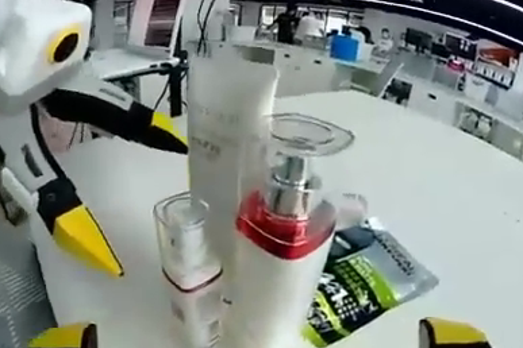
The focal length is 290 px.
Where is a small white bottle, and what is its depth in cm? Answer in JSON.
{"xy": [188, 259], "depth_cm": 13.0}
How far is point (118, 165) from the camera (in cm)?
41.0
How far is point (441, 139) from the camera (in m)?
0.686
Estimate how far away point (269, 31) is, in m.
4.104
